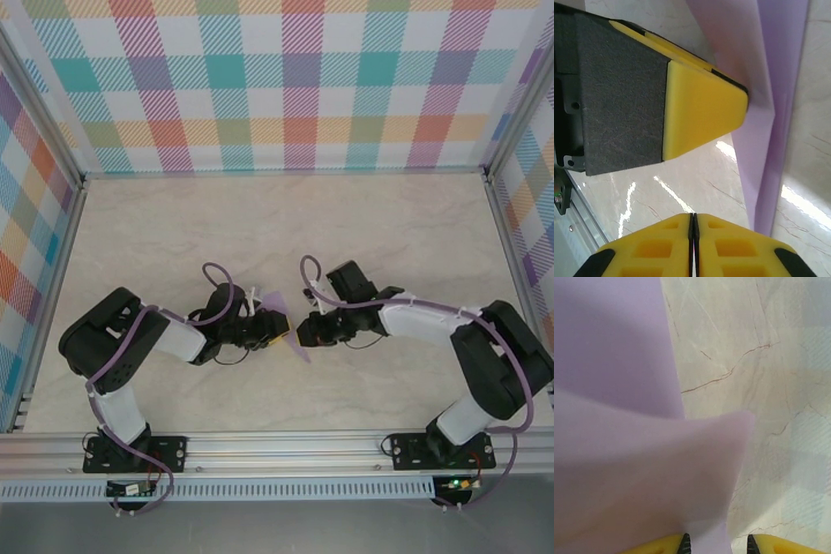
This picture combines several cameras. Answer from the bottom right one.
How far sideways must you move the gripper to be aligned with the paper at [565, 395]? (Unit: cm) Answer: It comes to 3.1 cm left.
